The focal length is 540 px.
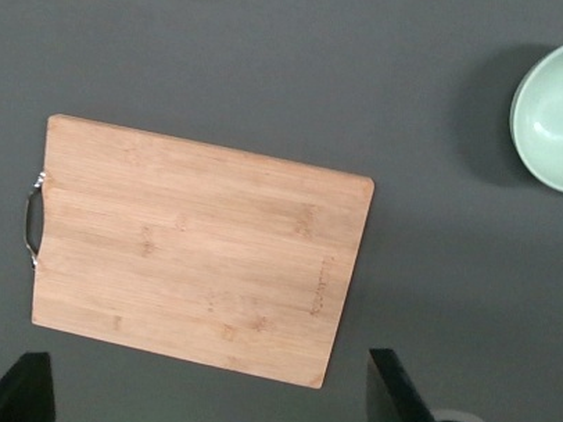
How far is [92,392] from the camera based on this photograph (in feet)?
2.031

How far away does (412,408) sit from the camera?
0.400ft

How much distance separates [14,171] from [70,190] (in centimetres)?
6.6

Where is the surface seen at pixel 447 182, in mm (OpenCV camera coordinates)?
(161, -28, 535)

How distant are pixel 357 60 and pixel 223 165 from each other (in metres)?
0.162

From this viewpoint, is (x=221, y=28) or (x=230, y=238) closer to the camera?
(x=221, y=28)

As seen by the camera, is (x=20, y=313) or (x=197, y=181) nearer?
(x=197, y=181)

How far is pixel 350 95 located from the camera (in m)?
0.513

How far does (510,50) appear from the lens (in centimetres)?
49.7

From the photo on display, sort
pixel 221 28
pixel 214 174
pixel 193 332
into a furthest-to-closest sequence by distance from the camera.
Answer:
1. pixel 193 332
2. pixel 214 174
3. pixel 221 28

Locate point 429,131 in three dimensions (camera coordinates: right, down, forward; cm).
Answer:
(14.1, -7.7, 52.1)

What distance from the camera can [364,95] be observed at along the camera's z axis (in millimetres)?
513

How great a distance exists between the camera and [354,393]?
606 mm

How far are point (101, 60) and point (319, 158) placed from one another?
0.235m

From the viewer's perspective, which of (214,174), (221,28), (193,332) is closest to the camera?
(221,28)

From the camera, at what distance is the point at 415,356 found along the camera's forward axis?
59.1 centimetres

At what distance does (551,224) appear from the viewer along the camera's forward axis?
54.4 cm

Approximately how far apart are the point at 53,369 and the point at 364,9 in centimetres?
51.7

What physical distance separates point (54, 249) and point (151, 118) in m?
0.179

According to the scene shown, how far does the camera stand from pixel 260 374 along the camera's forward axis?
596 mm

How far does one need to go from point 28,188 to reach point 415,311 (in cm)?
42.7

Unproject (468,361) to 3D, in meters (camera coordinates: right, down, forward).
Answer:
(0.196, 0.158, 0.590)

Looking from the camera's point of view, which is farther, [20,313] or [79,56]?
[20,313]
